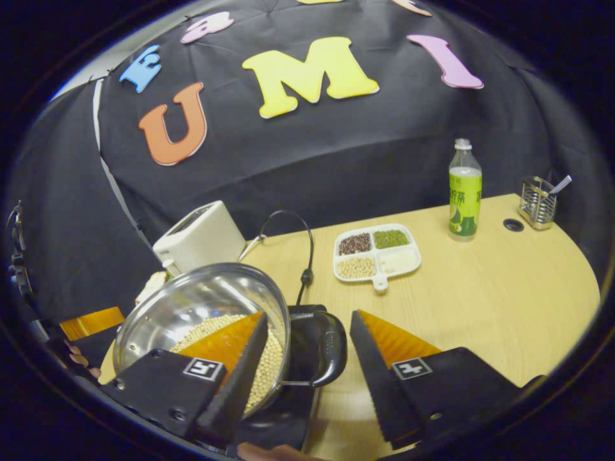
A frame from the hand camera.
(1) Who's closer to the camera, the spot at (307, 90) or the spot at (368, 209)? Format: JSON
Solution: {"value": "spot at (307, 90)"}
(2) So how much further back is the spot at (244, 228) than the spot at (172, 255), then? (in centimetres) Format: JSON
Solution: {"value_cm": 36}
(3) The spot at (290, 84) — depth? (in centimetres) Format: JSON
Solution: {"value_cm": 45}
